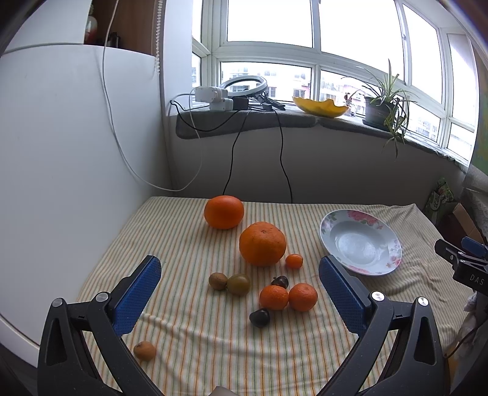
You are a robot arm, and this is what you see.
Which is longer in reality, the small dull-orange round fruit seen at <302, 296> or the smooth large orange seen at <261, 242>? The smooth large orange.
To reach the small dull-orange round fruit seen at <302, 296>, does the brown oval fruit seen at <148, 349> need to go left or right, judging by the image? Right.
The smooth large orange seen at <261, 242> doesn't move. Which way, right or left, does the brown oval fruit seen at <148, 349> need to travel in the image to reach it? Right.
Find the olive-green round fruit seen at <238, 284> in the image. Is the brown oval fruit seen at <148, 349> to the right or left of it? Left.
